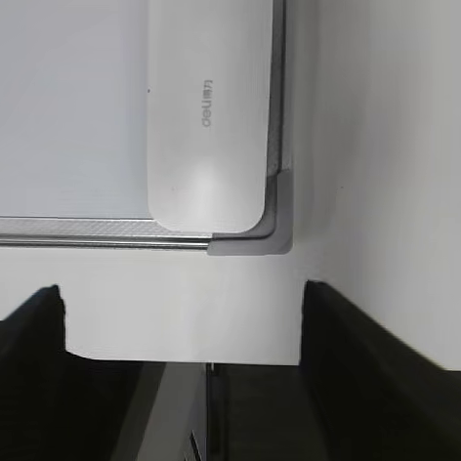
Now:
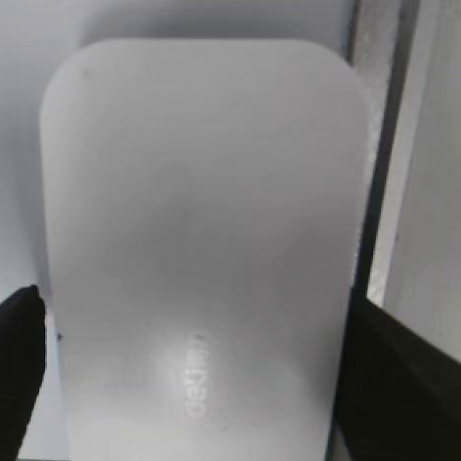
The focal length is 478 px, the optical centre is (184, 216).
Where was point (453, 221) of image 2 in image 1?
[329, 72]
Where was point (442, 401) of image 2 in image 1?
on the gripper
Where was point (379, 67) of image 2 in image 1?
out of view
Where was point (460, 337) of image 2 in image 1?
[345, 141]
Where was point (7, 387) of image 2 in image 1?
on the gripper
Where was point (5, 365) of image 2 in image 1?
on the gripper
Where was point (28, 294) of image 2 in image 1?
on the gripper
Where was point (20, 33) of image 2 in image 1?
out of view
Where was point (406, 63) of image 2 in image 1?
out of view
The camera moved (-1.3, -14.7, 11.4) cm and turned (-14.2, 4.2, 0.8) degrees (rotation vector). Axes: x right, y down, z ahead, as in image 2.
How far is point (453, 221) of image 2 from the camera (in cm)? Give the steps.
In image 1: (329, 72)
Lens distortion: small
Corrected for the turn = (329, 72) rotated by (14.2, -4.2, -0.8) degrees = (303, -68)
Disparity in y = -68 - 221 = -289 px
Pixels from centre = -68 - 216 = -284 px
Depth = (focal length × move down - pixels from centre × move ahead) / disparity = (478 × (-14.7) - (-284) × 11.4) / (-289) = (-7026.6 - (-3237.6)) / (-289) = -3789 / (-289) = 13.1 cm
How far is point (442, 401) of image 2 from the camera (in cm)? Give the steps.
In image 1: it moves with the camera, so can't triangulate
Estimated depth ≈ 7.0 cm
